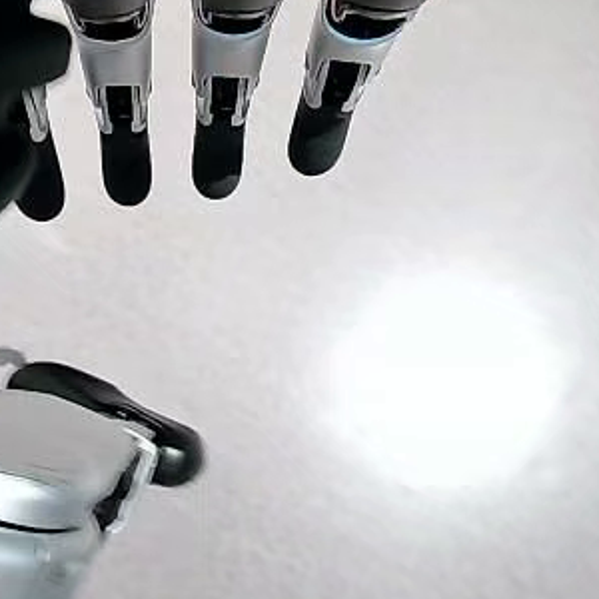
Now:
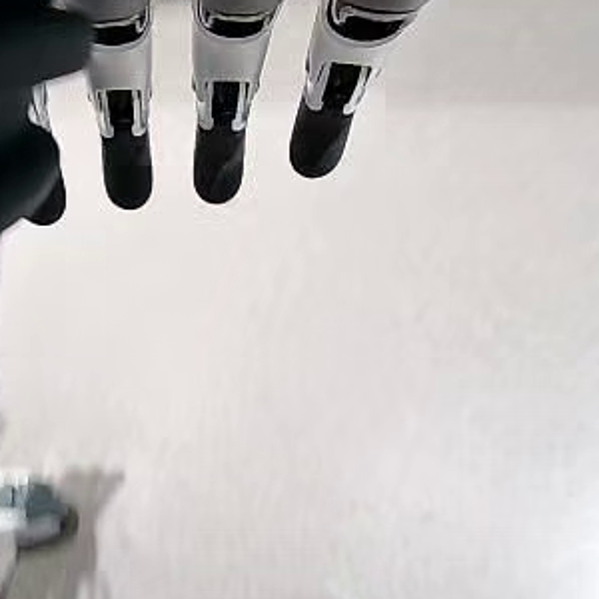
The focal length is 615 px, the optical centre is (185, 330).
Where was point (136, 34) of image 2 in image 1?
on the gripper
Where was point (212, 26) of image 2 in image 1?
on the gripper
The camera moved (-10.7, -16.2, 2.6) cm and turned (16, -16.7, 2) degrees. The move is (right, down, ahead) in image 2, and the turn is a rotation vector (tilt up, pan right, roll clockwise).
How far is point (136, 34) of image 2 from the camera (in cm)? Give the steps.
In image 1: it moves with the camera, so can't triangulate
Depth ≈ 12.4 cm
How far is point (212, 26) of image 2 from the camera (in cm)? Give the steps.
In image 1: it moves with the camera, so can't triangulate
Depth ≈ 12.5 cm
